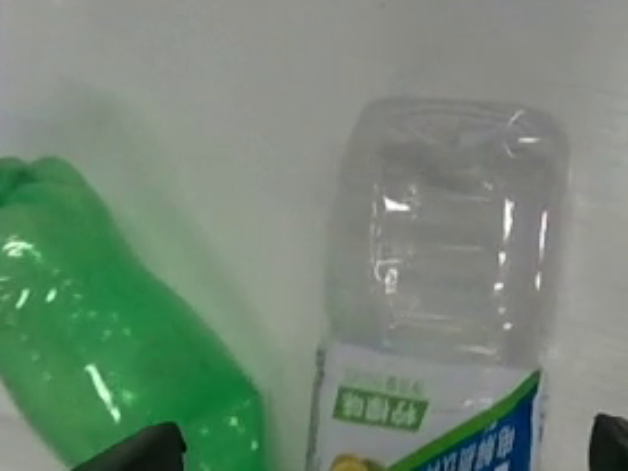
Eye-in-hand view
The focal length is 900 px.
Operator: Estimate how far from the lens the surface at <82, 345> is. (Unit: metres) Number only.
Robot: 0.282
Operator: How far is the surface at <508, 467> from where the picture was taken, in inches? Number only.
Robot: 8.8
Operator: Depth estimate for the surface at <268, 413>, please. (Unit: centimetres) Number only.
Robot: 31.2
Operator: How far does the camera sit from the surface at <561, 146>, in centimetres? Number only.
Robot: 29.0
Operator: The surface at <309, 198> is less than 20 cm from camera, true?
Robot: No.
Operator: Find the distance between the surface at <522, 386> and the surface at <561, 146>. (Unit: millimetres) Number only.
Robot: 97
